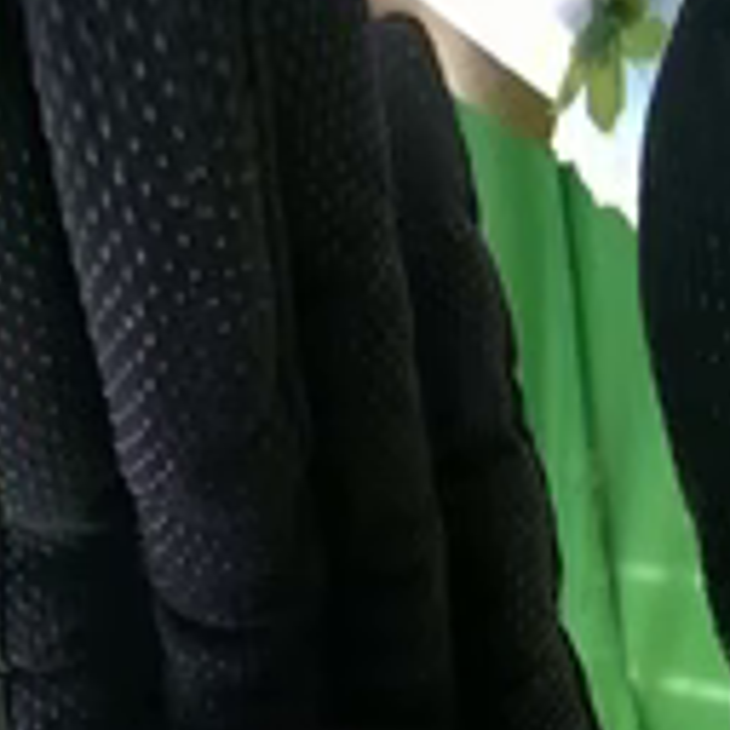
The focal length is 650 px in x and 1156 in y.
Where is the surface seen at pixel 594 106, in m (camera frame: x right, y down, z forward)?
(0.079, -0.050, 0.230)

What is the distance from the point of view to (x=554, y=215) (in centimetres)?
142.5

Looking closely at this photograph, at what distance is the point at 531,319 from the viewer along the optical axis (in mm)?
1452

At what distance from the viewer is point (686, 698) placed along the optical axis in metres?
1.282

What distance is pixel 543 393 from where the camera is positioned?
144.3 cm

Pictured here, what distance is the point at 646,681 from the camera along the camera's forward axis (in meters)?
1.317

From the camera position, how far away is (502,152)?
1460 millimetres

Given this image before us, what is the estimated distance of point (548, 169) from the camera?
142.5cm

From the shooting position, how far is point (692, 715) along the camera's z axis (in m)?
1.276

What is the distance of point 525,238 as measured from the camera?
1450mm

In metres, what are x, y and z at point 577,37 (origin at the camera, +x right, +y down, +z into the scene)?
(0.076, -0.066, 0.241)

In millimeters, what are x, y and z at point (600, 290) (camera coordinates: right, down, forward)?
(488, -87, 1391)
